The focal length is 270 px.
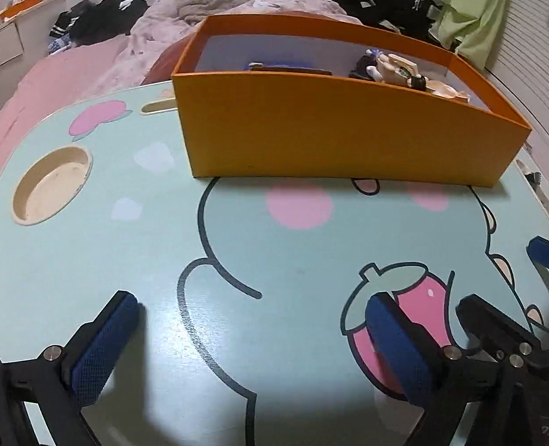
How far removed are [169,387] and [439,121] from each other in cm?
18.2

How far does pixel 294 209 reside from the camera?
145mm

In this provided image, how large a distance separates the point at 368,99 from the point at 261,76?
5.1cm

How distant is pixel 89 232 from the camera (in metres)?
0.13

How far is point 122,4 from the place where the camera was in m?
0.71

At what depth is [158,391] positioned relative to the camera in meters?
0.09

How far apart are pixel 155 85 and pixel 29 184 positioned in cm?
15.1

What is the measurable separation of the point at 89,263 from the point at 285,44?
0.22m

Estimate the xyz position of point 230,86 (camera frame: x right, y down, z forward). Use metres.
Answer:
(-0.019, -0.060, 0.107)

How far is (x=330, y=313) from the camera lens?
11.4cm

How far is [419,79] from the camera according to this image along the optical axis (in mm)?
131

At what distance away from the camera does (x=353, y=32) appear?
0.603 feet

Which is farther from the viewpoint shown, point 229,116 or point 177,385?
point 229,116

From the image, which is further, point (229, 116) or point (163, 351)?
point (229, 116)

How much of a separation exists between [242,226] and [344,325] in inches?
2.73

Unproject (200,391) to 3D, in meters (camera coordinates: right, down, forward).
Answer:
(-0.028, 0.068, 0.090)

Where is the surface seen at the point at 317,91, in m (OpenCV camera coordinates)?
(0.020, -0.058, 0.110)

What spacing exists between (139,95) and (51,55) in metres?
1.18

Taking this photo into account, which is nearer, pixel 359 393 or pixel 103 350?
pixel 103 350

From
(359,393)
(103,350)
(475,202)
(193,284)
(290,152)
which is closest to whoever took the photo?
(103,350)

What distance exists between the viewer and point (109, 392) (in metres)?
0.08

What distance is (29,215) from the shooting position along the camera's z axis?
134 millimetres

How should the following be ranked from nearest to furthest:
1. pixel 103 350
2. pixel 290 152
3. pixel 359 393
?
pixel 103 350 < pixel 359 393 < pixel 290 152
